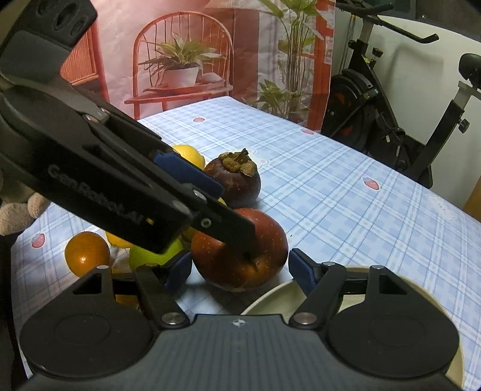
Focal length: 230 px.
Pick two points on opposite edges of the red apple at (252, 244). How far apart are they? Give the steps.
True size ≈ 5.8 cm
Edges: (201, 274), (282, 228)
Apparent size = √((282 - 201)² + (274 - 228)²) = 93 px
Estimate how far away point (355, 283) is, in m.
0.08
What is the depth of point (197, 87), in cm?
84.4
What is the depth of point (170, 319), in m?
0.06
